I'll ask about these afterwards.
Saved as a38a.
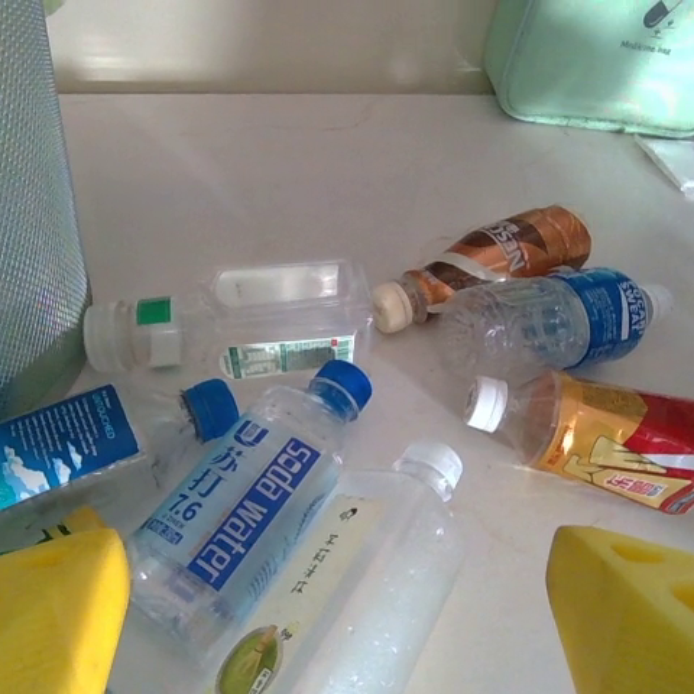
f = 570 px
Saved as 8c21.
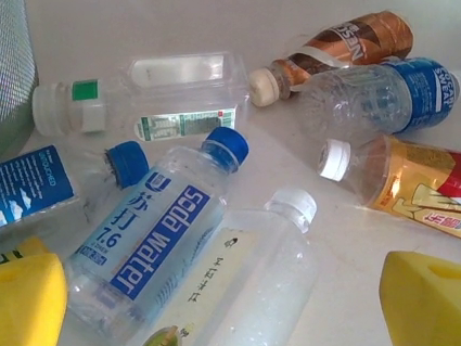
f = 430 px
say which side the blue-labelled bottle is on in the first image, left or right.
left
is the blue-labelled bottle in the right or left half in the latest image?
left
